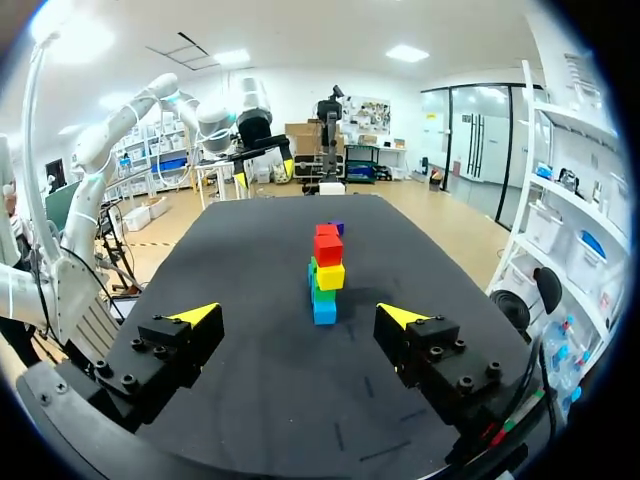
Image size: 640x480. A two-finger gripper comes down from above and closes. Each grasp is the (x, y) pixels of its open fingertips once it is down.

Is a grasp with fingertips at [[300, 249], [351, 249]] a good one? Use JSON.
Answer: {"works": true}

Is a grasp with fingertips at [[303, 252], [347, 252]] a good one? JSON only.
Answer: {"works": true}

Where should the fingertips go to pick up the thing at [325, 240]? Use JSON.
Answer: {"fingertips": [[306, 259], [346, 258]]}

